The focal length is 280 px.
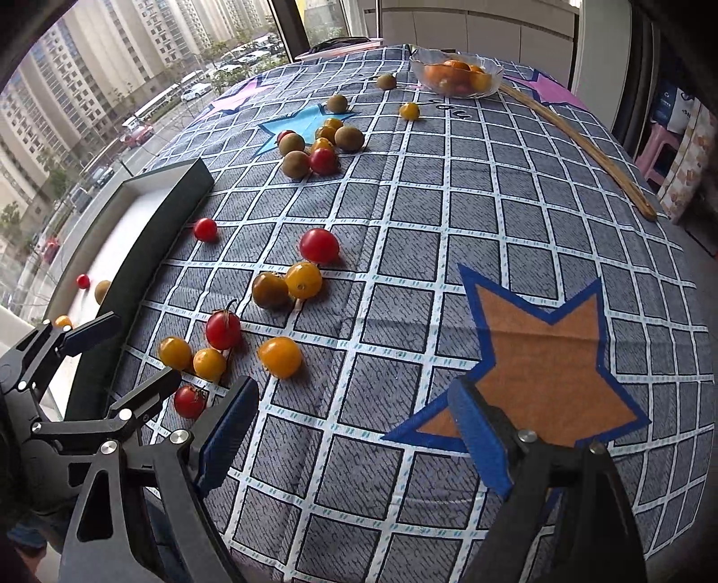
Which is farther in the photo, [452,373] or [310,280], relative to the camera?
[310,280]

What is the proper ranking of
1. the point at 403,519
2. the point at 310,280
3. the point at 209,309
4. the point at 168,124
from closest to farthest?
the point at 403,519 < the point at 310,280 < the point at 209,309 < the point at 168,124

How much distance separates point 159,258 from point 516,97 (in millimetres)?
481

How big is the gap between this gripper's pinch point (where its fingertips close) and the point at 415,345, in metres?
0.037

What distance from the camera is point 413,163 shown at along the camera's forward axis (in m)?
0.204

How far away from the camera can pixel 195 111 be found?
305.9 cm

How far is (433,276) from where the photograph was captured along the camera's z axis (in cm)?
15.5

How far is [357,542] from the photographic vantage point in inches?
3.77

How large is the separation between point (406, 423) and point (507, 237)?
5.16 inches

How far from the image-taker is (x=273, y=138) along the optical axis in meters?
0.275

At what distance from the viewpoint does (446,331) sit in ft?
0.452

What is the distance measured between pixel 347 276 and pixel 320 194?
0.264ft

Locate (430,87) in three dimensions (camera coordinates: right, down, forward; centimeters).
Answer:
(10.2, -28.6, 26.5)

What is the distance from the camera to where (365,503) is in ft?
0.344

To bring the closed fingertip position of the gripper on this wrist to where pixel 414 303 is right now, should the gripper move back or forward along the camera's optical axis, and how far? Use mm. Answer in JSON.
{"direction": "forward", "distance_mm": 20}

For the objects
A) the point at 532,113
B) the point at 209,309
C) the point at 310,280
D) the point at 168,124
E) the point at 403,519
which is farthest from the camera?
the point at 168,124

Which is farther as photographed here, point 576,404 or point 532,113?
point 532,113

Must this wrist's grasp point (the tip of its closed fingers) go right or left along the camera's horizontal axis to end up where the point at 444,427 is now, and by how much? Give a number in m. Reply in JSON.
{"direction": "right", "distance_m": 0.042}

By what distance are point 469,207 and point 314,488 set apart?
0.645 feet

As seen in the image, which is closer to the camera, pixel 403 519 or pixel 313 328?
pixel 403 519

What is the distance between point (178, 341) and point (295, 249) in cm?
10.1

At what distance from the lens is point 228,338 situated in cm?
15.0

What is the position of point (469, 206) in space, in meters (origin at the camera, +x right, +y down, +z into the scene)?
(0.083, -0.071, 0.174)

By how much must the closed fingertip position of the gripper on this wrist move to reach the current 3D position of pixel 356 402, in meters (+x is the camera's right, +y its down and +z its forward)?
(0.001, 0.011, 0.001)

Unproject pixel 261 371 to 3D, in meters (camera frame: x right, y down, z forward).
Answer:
(-0.051, 0.037, 0.148)

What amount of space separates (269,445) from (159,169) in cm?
34.5

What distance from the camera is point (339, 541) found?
3.81 inches
